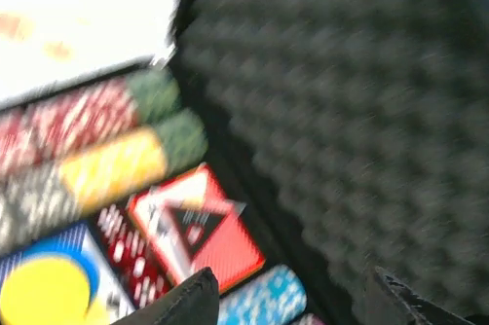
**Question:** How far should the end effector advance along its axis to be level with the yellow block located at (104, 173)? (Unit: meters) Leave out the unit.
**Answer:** 0.132

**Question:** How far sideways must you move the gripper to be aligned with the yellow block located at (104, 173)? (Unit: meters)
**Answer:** left: 0.130

